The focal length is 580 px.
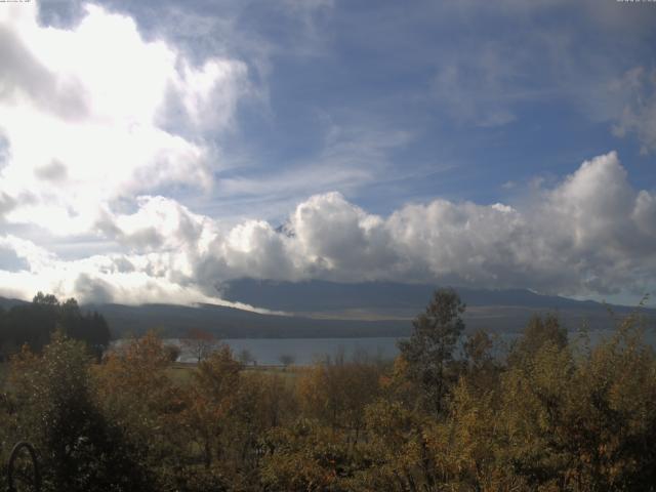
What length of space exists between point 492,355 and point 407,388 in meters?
7.33

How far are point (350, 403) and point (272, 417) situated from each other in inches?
324

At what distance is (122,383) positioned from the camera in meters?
38.8

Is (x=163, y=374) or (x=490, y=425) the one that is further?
(x=163, y=374)

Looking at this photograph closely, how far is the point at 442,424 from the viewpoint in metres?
17.7

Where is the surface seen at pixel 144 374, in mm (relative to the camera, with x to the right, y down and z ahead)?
(-13150, 9194, 41750)

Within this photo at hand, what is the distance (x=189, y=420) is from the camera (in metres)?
33.2

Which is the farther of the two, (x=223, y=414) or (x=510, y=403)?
(x=223, y=414)

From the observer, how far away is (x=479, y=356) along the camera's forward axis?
44188 mm

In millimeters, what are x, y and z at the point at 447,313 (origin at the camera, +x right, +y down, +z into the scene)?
(9160, 5150, 44812)

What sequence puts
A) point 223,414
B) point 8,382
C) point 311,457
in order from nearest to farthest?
1. point 311,457
2. point 223,414
3. point 8,382

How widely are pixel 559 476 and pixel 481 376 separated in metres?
26.4

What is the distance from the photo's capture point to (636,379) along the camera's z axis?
49.5 feet

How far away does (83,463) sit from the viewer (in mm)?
17516

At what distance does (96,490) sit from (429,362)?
30.1 metres

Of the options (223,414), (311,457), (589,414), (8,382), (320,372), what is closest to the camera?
(589,414)

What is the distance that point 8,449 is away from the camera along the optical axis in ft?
57.6

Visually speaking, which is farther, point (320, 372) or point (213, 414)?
point (320, 372)

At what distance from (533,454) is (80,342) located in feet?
49.5

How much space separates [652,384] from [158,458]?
608 inches

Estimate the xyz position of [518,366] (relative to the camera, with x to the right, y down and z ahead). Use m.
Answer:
(6.09, 3.86, 18.70)

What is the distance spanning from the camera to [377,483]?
56.3ft

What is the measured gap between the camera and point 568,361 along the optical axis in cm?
1560
